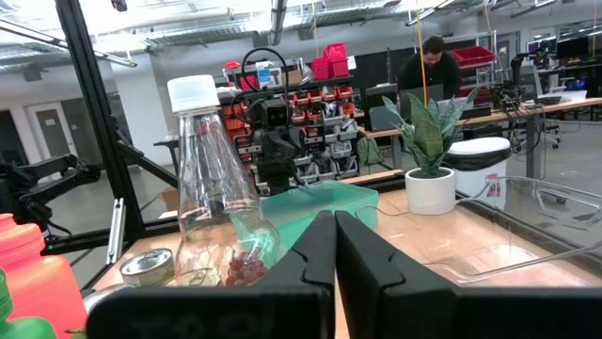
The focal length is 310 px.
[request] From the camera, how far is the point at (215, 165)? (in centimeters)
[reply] 19.2 cm.
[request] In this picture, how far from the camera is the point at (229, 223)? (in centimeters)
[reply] 18.7 cm.
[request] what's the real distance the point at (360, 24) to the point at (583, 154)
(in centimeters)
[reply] 344.2 cm.
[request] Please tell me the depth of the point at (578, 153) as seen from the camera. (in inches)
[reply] 124.1 in.
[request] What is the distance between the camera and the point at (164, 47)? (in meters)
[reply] 4.589 m.
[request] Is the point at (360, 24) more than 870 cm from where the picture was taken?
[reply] No.
